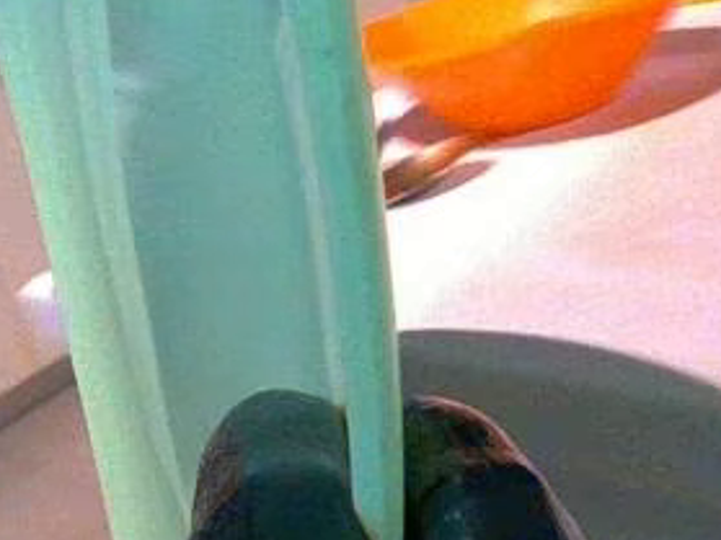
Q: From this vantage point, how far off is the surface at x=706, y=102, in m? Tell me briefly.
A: The surface at x=706, y=102 lies at roughly 0.486 m from the camera.
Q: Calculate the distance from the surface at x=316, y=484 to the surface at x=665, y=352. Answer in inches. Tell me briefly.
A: The surface at x=665, y=352 lies at a distance from the surface at x=316, y=484 of about 9.3 in.
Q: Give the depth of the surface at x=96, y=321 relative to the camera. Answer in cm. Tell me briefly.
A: In camera coordinates, the surface at x=96, y=321 has a depth of 17.2 cm.
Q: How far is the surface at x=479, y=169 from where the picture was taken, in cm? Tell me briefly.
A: The z-distance from the camera to the surface at x=479, y=169 is 49.1 cm.
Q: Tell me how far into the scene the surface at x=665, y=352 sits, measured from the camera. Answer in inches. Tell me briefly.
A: The range from the camera to the surface at x=665, y=352 is 11.5 in.
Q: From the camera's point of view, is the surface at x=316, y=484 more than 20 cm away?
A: no
